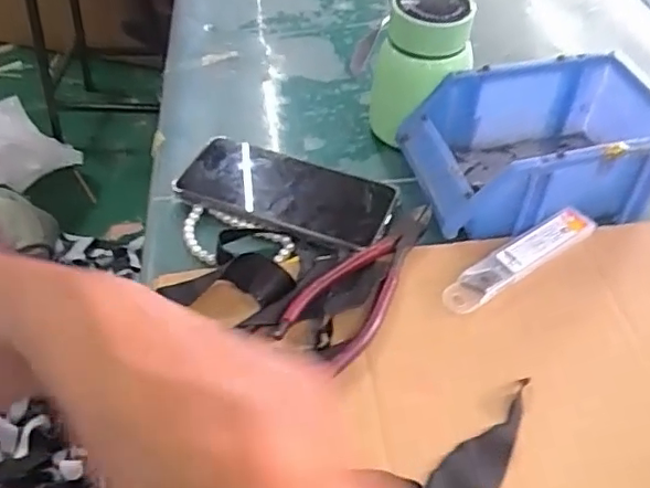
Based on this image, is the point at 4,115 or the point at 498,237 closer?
the point at 498,237

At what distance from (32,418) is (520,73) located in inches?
37.31

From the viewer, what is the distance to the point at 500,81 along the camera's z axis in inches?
19.19

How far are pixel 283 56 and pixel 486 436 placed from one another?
45.3cm

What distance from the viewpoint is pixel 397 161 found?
0.53 m

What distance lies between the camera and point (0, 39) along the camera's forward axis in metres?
2.18

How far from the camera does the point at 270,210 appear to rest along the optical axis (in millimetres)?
458

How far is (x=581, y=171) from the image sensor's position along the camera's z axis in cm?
42.2

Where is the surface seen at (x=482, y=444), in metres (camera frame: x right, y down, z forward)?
(0.085, 0.109, 0.336)

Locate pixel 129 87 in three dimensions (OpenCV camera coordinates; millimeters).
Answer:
(-674, -539, 2113)

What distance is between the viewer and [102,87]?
209.5 centimetres

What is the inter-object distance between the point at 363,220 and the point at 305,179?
0.06m

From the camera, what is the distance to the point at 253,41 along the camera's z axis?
2.191 feet

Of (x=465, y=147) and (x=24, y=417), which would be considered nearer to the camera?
(x=465, y=147)

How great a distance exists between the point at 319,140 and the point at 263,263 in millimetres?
188

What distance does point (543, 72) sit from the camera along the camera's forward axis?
49.4 centimetres

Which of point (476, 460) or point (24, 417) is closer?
point (476, 460)

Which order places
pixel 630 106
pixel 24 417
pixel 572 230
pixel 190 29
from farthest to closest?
pixel 24 417 > pixel 190 29 > pixel 630 106 > pixel 572 230

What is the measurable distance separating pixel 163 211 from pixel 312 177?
125 millimetres

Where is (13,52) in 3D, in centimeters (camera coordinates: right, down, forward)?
(-108.5, -66.7, 212.7)

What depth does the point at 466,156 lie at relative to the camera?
0.53 metres

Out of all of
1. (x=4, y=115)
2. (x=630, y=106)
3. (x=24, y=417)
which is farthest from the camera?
(x=4, y=115)

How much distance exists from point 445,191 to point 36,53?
212.2cm
